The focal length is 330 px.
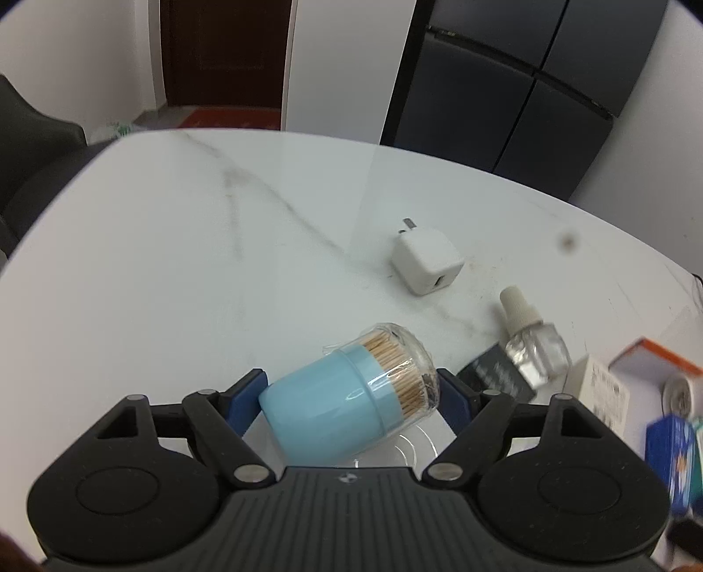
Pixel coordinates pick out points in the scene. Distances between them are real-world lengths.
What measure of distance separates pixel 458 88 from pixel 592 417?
3.818ft

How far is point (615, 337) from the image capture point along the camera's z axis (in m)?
0.27

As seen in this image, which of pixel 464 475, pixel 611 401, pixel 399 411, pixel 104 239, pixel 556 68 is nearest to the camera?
pixel 464 475

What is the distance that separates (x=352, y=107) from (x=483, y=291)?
977 millimetres

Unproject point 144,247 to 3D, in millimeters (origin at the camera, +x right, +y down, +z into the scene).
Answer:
(-175, -47, 239)

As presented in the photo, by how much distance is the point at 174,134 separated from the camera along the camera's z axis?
1.113 feet

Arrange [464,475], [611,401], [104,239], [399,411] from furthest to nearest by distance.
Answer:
[104,239], [611,401], [399,411], [464,475]

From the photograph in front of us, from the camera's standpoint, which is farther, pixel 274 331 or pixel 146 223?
pixel 146 223

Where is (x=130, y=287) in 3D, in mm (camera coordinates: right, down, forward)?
(-172, -12, 216)

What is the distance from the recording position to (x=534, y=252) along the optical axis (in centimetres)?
31.9

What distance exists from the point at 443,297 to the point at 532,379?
3.85 inches

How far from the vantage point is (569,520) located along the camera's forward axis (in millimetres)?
39

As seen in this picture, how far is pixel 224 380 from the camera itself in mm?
194

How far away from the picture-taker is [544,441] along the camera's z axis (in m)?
0.07

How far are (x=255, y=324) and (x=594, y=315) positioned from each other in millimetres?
336

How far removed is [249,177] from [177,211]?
82 millimetres

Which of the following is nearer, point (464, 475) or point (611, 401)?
point (464, 475)

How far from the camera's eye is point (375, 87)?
36.22 inches

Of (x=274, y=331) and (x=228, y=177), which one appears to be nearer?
(x=274, y=331)

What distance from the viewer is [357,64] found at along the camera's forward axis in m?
0.85

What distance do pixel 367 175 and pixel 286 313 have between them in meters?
0.19

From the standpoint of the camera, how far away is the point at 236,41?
138.8cm

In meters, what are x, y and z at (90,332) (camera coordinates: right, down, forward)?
(-0.195, 0.022, 0.189)
